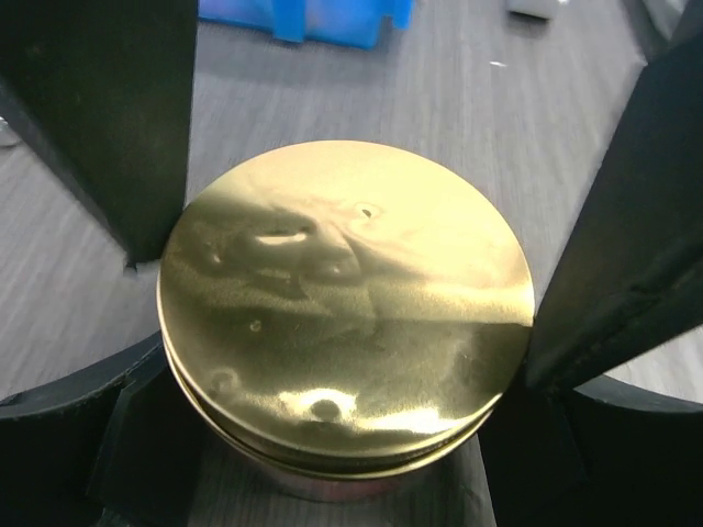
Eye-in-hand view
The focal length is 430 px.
Please find the distance between the blue bin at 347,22 and the gripper's fingertips. Roughly is fine.
about 0.18 meters
Quick one: fingertip distance to the gold lid at 345,295? Roughly is fine.
about 0.06 meters
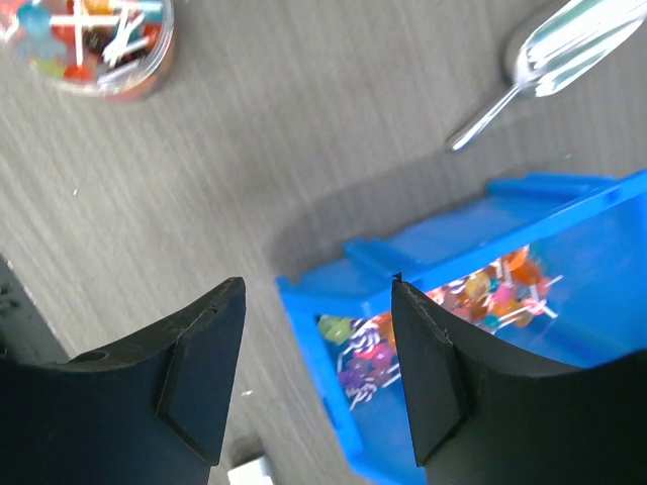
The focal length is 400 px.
Please find the distance between the scoop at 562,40 and the gripper's fingertips. Roughly is fine.
about 0.27 meters
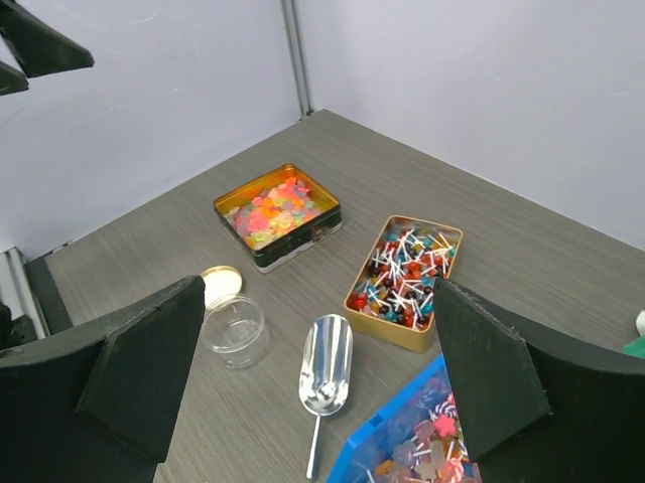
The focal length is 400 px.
Please find the distance between the shiny metal scoop and the gripper's fingertips. Roughly is fine.
about 0.34 meters
